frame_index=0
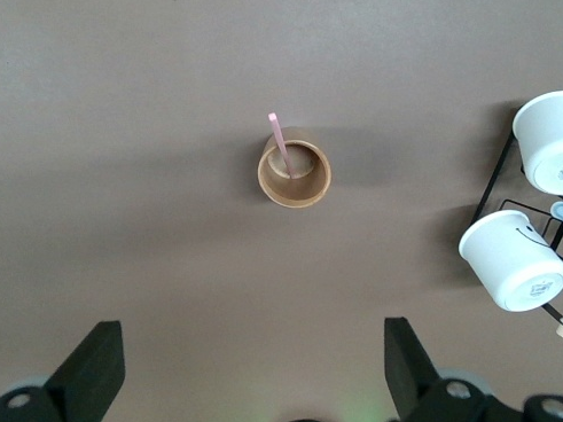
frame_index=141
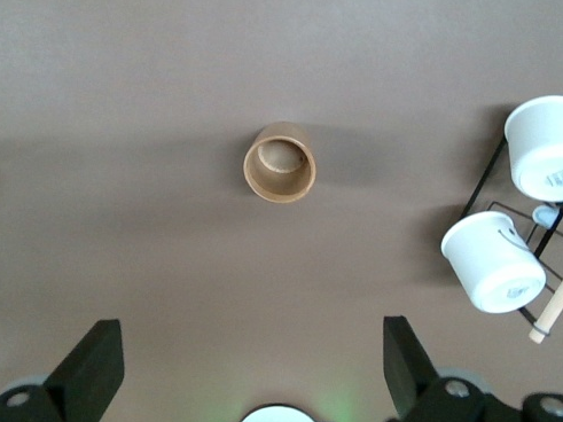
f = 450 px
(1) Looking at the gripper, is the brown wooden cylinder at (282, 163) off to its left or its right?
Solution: right
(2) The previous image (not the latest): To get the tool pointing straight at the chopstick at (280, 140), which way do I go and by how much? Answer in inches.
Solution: right by 0.3, up by 1.7
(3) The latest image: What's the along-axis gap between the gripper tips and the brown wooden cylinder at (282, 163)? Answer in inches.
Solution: 17.2
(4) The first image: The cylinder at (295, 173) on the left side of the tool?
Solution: No
